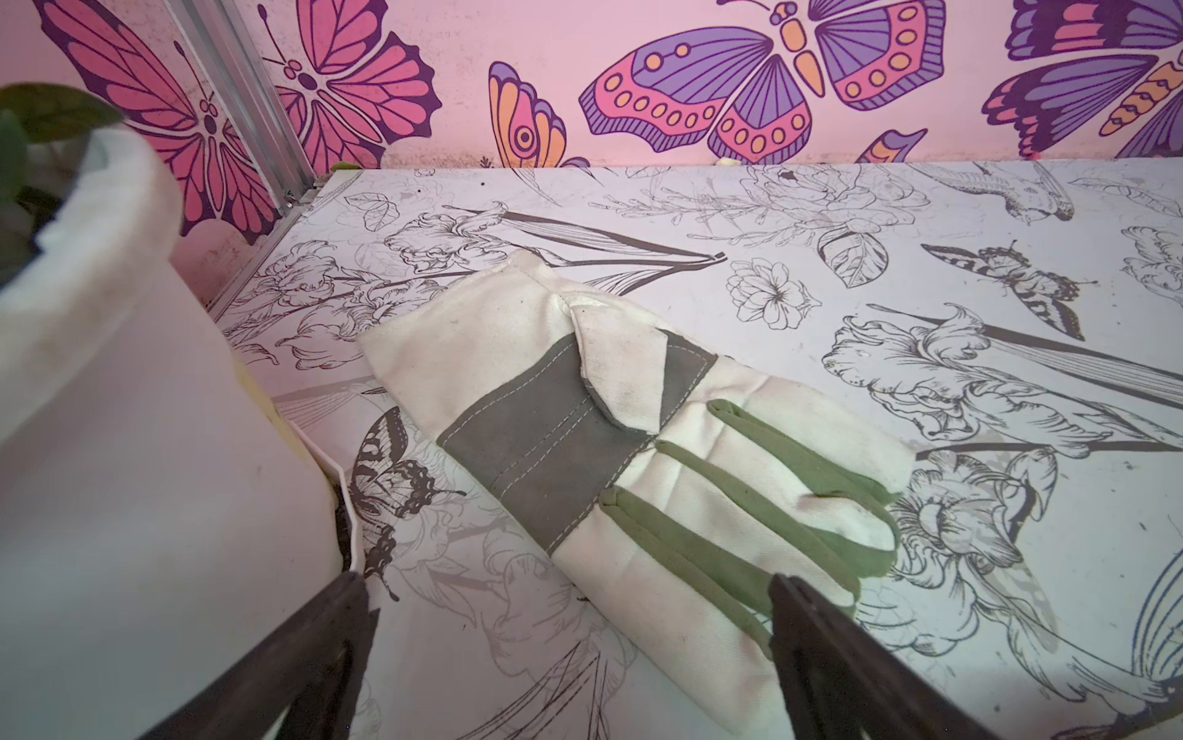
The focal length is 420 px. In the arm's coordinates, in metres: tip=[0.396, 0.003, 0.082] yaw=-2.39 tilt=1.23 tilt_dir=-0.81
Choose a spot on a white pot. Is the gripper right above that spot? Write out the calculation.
White pot: pixel (127, 449)
Where the gripper would land: (578, 666)
Offset right in the picture: about -0.085 m
Offset up in the picture: about 0.015 m
Picture right, in the arm's axes = (cos(yaw), sin(yaw)) = (cos(-2.39), sin(-2.39)) = (-0.731, -0.683)
Picture up, in the arm's axes = (-sin(yaw), cos(yaw)) = (0.683, -0.731)
Move = offset right * picture right + offset up * picture up = -0.085 * (-0.731, -0.683) + 0.015 * (0.683, -0.731) = (0.072, 0.047) m
Target = tip + move = (0.396, 0.003) + (0.072, 0.047) = (0.468, 0.050) m
Distance to move = sqrt(0.072^2 + 0.047^2) = 0.086 m
Lined up (within 0.02 m)? 0.086 >= 0.02, so no
